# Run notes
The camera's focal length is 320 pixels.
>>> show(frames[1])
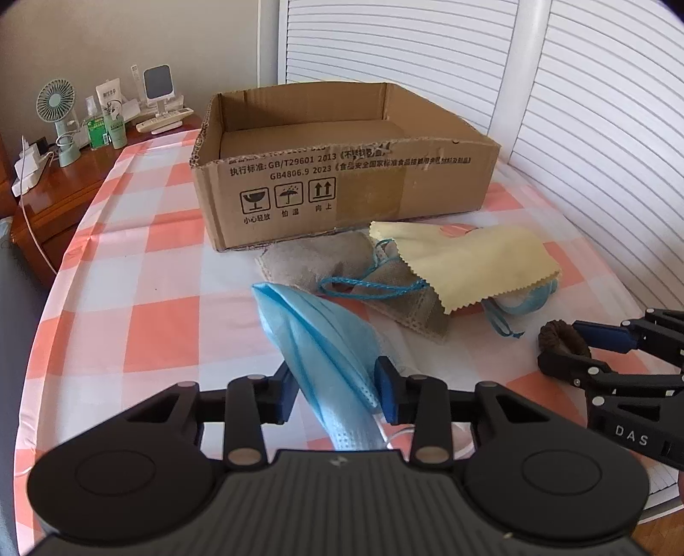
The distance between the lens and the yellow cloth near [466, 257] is 6.9 in.
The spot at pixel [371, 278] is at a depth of 8.0 in.
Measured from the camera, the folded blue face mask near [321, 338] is 4.9 in away.
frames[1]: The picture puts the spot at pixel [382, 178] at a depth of 8.9 in.
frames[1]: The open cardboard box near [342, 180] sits 8.6 in from the camera.
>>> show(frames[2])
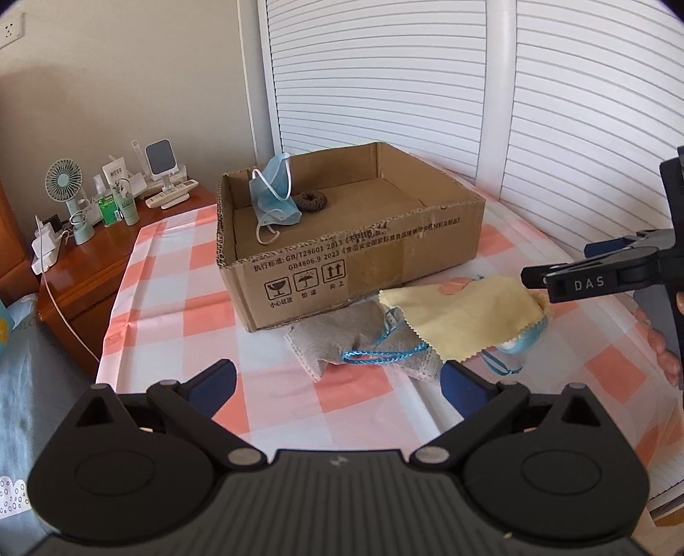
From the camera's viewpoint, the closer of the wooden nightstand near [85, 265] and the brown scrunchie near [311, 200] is the brown scrunchie.
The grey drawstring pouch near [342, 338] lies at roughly 9.3 in from the camera.
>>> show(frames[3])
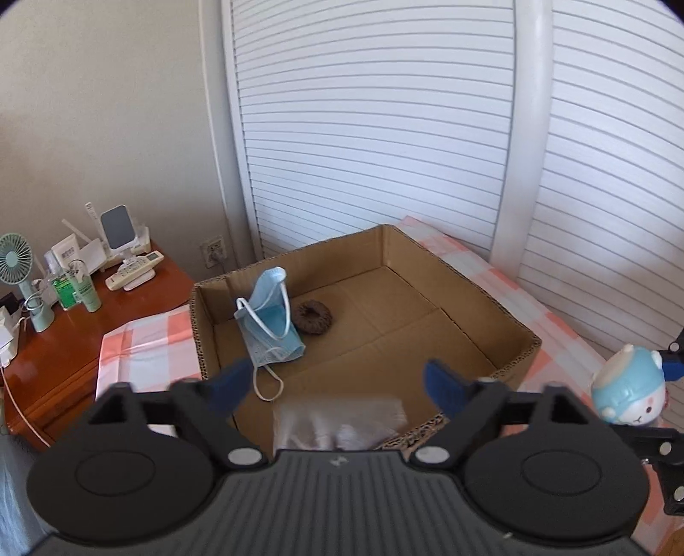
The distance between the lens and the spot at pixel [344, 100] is 20.9 in.
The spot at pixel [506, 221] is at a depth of 15.9 in.
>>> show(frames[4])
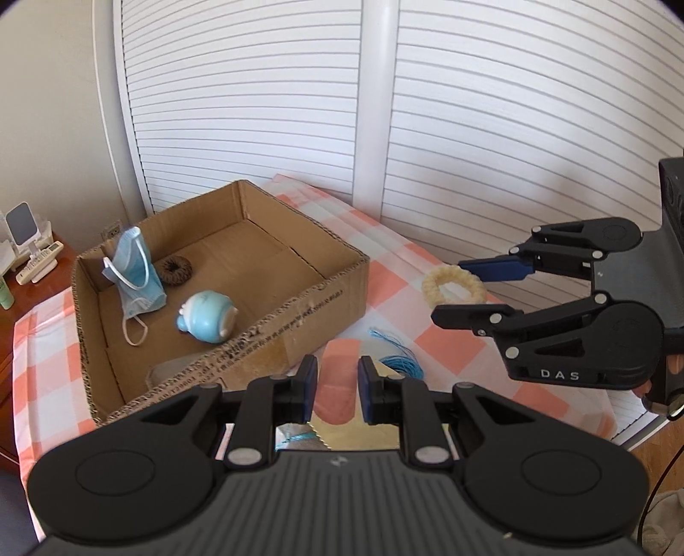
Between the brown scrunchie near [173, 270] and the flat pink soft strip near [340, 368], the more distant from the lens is the brown scrunchie.
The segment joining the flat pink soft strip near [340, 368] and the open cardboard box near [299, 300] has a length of 3.8 in.
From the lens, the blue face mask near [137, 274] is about 11.4 in away.
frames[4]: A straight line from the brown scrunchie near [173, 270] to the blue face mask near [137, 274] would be 2.3 in long.
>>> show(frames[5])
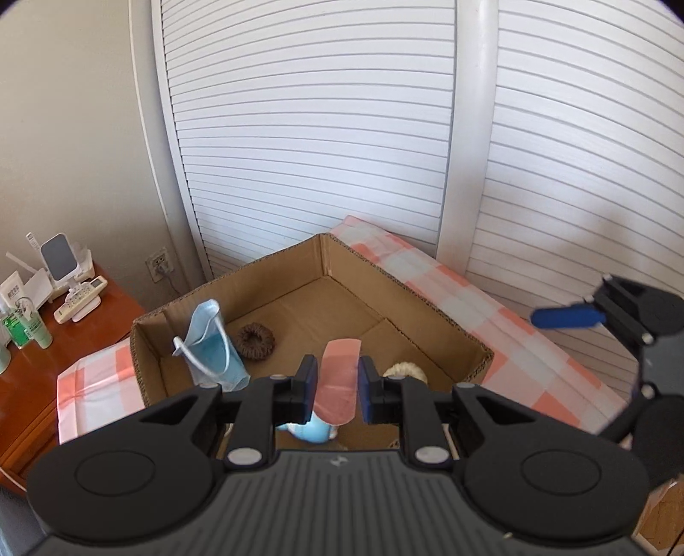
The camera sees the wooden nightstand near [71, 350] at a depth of 15.6 in.
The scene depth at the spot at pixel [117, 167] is 25.6 in.
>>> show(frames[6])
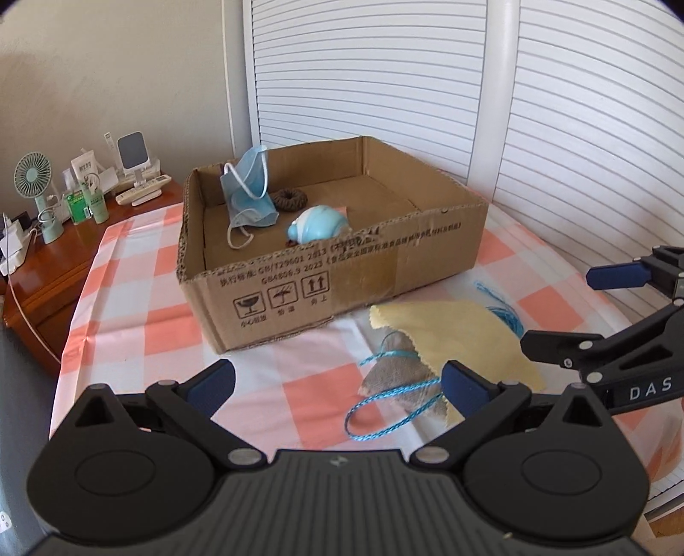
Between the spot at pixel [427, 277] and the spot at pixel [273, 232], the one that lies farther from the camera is the spot at pixel [273, 232].
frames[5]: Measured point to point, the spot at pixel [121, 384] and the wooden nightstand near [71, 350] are 9.1 in apart.
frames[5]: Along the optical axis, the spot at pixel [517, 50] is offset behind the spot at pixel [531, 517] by 8.1 in.
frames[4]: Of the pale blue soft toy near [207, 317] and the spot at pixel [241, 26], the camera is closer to the pale blue soft toy near [207, 317].
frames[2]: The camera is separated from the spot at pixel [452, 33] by 15.6 in.
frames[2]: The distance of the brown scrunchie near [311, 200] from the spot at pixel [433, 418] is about 12.8 in.
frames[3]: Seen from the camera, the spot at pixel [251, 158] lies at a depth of 32.6 in.
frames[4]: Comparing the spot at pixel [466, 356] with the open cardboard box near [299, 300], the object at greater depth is the spot at pixel [466, 356].
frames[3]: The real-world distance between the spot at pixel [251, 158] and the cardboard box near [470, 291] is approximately 29.5 in.
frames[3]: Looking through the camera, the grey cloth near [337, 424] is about 9.7 in away.
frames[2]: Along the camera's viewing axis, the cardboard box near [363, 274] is 10.9 in out.
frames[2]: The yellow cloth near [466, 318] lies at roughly 8.2 in from the camera.
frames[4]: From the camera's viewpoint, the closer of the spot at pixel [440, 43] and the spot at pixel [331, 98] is the spot at pixel [440, 43].
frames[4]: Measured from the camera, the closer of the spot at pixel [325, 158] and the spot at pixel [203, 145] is the spot at pixel [325, 158].
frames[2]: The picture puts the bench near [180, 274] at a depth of 13.8 in.
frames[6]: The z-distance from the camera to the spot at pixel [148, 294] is 11.0 in.
